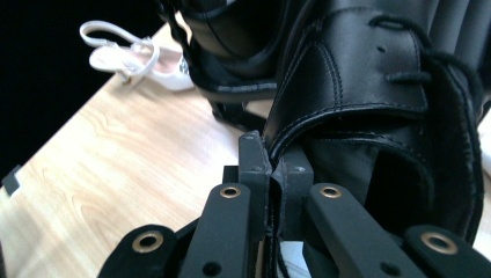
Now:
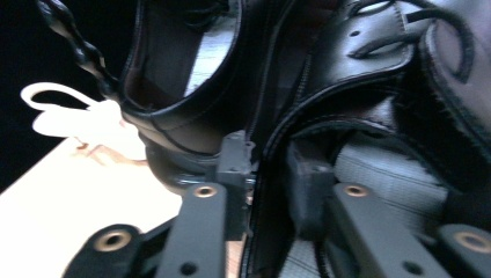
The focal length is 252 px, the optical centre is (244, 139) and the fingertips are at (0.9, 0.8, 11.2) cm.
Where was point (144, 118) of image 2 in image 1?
[199, 22]
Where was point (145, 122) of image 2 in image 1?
[202, 23]
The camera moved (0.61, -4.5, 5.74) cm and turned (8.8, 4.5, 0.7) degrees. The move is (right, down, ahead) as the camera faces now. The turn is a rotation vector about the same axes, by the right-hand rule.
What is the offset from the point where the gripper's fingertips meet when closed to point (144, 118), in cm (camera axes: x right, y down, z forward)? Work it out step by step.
In image 1: (199, 22)
Lens distortion: small
Corrected for the turn = (199, 22) rotated by (-8.8, -4.5, -0.7) degrees = (180, 65)
Shift in y = 65 − 118 = -53 px
Pixels from centre = 65 − 139 = -74 px
Depth = (focal length × move down − pixels from centre × move ahead) ÷ shift = (252 × (-4.5) − (-74) × 5.74) ÷ (-53) = (-1134 − (-424.76)) ÷ (-53) = -709.24 ÷ (-53) = 13.4 cm
Right of the camera = (x − centre x) × depth ÷ focal length = (144 − 244) × 13.4 ÷ 252 = -5.3 cm
Down from the camera = (y − centre y) × depth ÷ focal length = (118 − 139) × 13.4 ÷ 252 = -1.1 cm
Offset = (right, down, depth) − fingertips = (-5.3, -1.1, 13.4) − (0.9, 0.8, 11.2) = (-6.2, -1.9, 2.2) cm
Would closing now pinch that exact spot? no
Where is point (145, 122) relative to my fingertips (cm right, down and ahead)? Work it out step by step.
In image 1: (202, 23)
Lens distortion: small
Corrected for the turn = (202, 23) rotated by (-8.8, -4.5, -0.7) degrees = (183, 66)
Shift in y = 66 − 122 = -56 px
Pixels from centre = 66 − 139 = -73 px
Depth = (focal length × move down − pixels from centre × move ahead) ÷ shift = (252 × (-4.5) − (-73) × 5.74) ÷ (-56) = (-1134 − (-419.02)) ÷ (-56) = -714.98 ÷ (-56) = 12.8 cm
Right of the camera = (x − centre x) × depth ÷ focal length = (145 − 244) × 12.8 ÷ 252 = -5.0 cm
Down from the camera = (y − centre y) × depth ÷ focal length = (122 − 139) × 12.8 ÷ 252 = -0.9 cm
Offset = (right, down, depth) − fingertips = (-5.0, -0.9, 12.8) − (0.9, 0.8, 11.2) = (-5.9, -1.7, 1.6) cm
Would closing now pinch that exact spot? no
